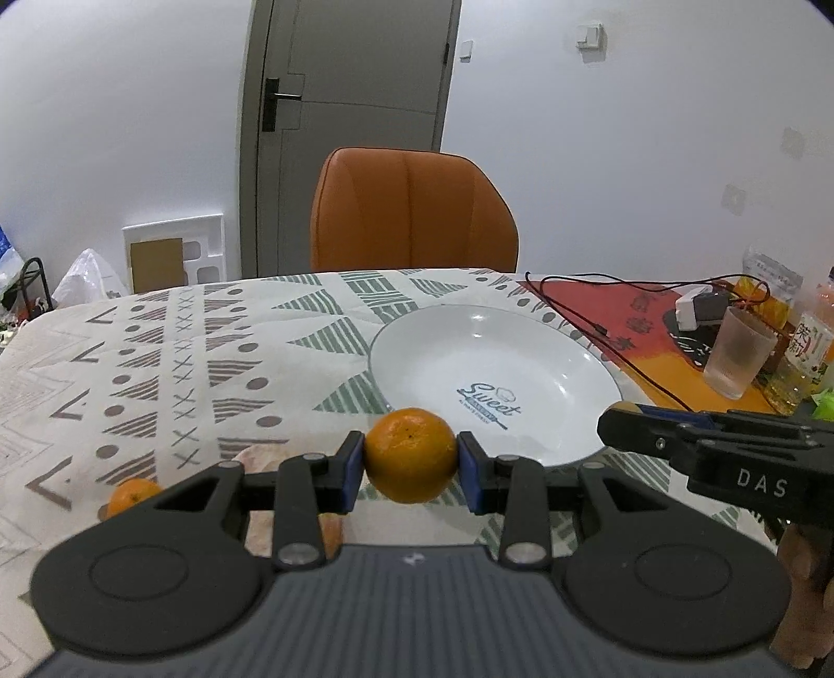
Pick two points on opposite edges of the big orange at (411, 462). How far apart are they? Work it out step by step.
Real size ≈ 3.5 cm
Edge pixels: (411, 408), (411, 503)
Size in the image = 503 - 408 = 95 px
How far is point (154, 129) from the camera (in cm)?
108.1
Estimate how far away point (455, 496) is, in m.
0.23
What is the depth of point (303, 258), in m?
1.65
